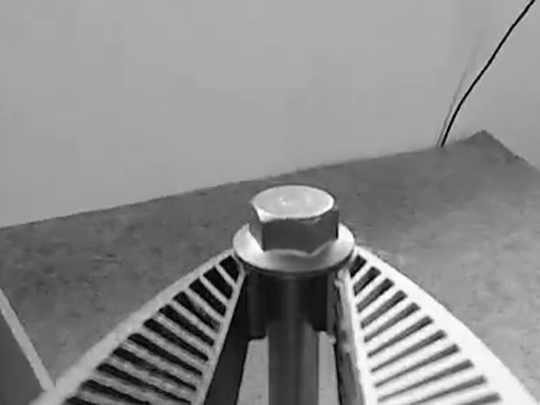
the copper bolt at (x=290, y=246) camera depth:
11.8 cm
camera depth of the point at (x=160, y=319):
10.1 cm
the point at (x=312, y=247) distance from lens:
11.8 cm
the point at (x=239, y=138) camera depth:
53.1 cm
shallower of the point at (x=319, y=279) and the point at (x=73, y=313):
The point at (x=319, y=279)
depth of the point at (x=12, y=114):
42.2 cm
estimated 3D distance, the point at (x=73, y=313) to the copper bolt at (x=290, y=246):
31.3 cm
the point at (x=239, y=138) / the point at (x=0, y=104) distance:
18.5 cm
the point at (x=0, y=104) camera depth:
41.4 cm
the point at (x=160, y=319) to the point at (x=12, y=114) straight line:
36.1 cm
